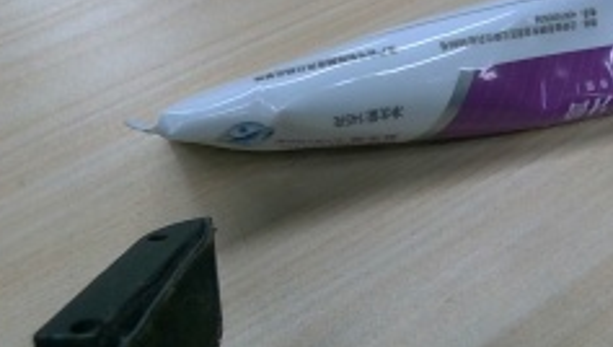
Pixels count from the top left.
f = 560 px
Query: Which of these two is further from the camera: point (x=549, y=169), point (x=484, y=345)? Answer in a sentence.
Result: Point (x=549, y=169) is further.
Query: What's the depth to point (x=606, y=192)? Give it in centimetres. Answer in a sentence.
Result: Its depth is about 13.7 centimetres.
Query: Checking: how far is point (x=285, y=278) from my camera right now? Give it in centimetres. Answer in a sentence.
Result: It's about 13.5 centimetres away.
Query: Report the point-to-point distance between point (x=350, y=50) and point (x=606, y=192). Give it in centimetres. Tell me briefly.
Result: Best guess: 7.5 centimetres.
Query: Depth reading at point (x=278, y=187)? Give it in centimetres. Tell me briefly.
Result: 15.0 centimetres, roughly.
